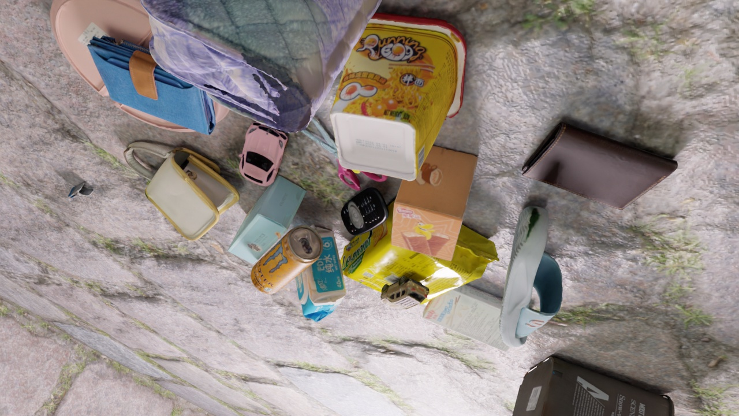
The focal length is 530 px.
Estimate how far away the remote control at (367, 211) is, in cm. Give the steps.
Edge pixels: (343, 223), (384, 200)
True span parallel to the image plane ≈ 6.5 cm
Span in pixels = √((384 - 343)² + (223 - 200)²) = 47 px
Depth = focal length × true span / span in pixels = 530 × 6.5 / 47 = 73.3 cm
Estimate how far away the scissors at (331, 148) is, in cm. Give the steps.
Edge pixels: (311, 120), (384, 181)
True span parallel to the image plane ≈ 12.3 cm
Span in pixels = √((384 - 311)² + (181 - 120)²) = 95 px
Depth = focal length × true span / span in pixels = 530 × 12.3 / 95 = 68.6 cm
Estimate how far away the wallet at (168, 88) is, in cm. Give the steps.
Edge pixels: (92, 58), (213, 103)
True span parallel to the image plane ≈ 15.0 cm
Span in pixels = √((213 - 92)² + (103 - 58)²) = 129 px
Depth = focal length × true span / span in pixels = 530 × 15.0 / 129 = 61.6 cm
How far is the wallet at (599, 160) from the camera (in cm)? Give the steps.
Edge pixels: (522, 173), (677, 163)
True span parallel to the image plane ≈ 16.3 cm
Span in pixels = √((677 - 522)² + (173 - 163)²) = 155 px
Depth = focal length × true span / span in pixels = 530 × 16.3 / 155 = 55.7 cm
